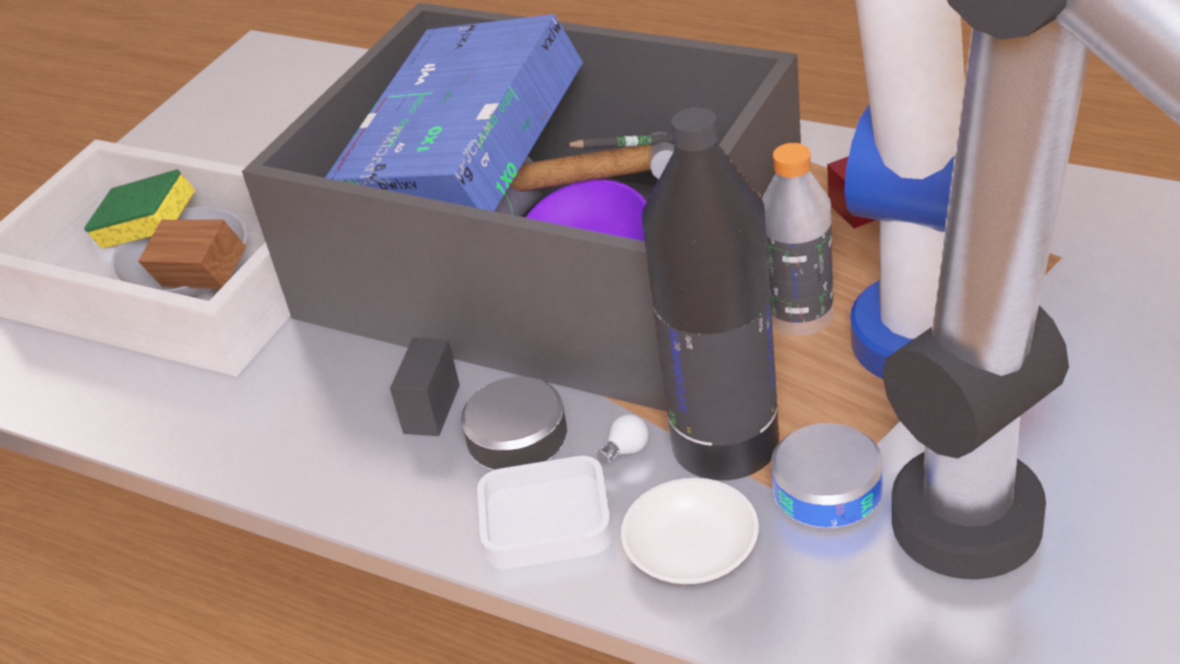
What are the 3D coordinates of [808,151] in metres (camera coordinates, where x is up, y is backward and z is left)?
(0.146, -1.212, -0.177)

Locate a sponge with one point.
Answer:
(138, 208)

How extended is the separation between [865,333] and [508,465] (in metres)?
0.315

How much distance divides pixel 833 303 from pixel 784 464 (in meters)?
0.235

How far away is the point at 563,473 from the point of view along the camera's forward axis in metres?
1.201

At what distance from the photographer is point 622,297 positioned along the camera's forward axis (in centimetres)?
118.5

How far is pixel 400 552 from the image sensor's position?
1.173m

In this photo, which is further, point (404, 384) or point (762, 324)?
point (404, 384)

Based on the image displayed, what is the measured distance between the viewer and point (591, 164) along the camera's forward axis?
1.355 metres

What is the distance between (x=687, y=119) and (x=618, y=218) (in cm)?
34.9

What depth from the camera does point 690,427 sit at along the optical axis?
115.7cm

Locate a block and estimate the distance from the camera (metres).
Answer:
(192, 254), 1.367 metres

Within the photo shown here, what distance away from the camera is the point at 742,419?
1.144 m

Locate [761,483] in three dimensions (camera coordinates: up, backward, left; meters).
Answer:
(-0.120, -1.179, -0.135)

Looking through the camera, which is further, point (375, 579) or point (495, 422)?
point (375, 579)

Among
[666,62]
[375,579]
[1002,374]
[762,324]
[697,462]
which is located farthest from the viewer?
[375,579]

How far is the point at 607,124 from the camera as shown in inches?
57.73

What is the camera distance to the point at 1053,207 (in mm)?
887

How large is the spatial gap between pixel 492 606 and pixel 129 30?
9.324 ft
